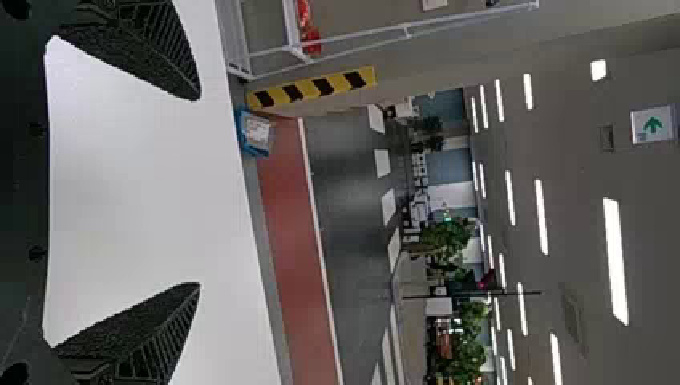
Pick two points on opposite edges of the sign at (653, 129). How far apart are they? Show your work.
Real size ≈ 23.2 cm
Edge pixels: (651, 109), (655, 142)
Size in the image = √((655 - 651)² + (142 - 109)²) = 33 px
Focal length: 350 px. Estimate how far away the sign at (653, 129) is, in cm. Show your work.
Depth = focal length × real size / size in the image = 350 × 23.2 / 33 = 246.1 cm
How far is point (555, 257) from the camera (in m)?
5.421
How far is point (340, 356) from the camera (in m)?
3.364
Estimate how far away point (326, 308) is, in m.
3.156
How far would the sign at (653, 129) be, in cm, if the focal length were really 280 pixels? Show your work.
Depth = focal length × real size / size in the image = 280 × 23.2 / 33 = 196.8 cm
